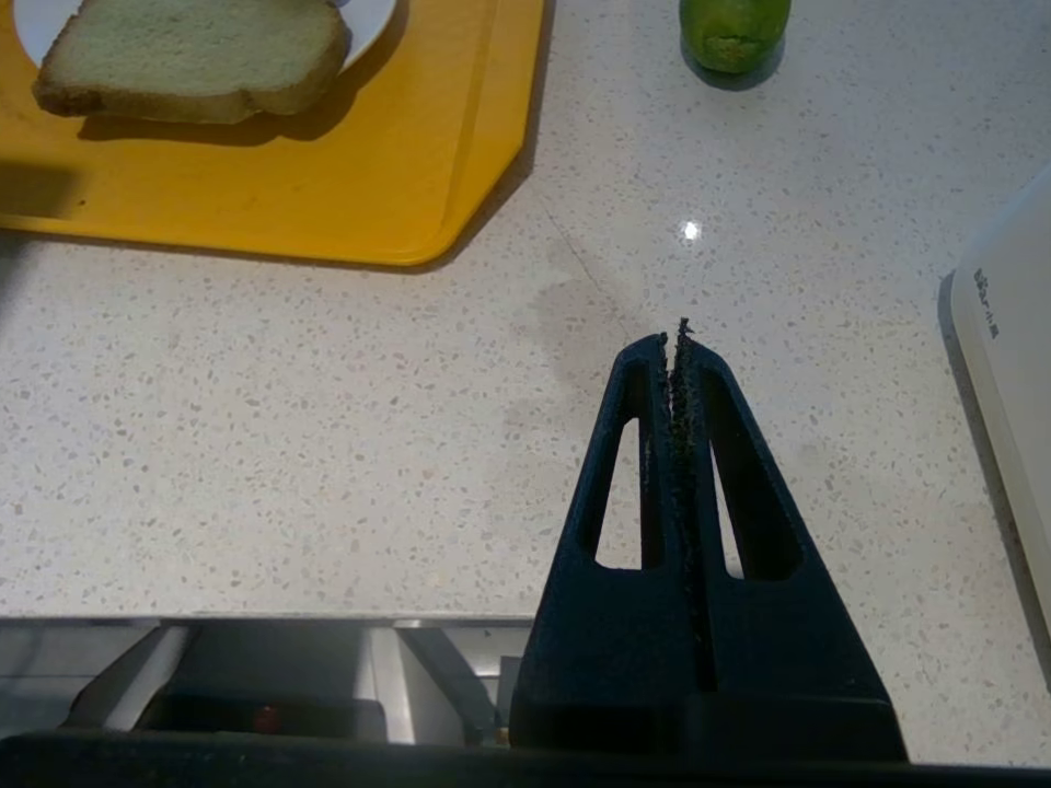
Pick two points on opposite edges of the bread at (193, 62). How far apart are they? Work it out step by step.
Real size ~ 14.2 cm
Opposite edges: (42, 62), (344, 62)
Apparent size = 344 - 42 = 302 px
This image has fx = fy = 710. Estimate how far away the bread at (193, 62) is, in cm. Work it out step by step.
Distance from the camera = focal length * real size / apparent size = 710 * 14.2 / 302 = 33.4 cm
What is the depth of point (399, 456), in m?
0.313
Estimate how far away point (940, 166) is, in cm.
40.6
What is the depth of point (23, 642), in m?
0.275
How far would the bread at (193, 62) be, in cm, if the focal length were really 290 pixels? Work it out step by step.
Distance from the camera = focal length * real size / apparent size = 290 * 14.2 / 302 = 13.6 cm
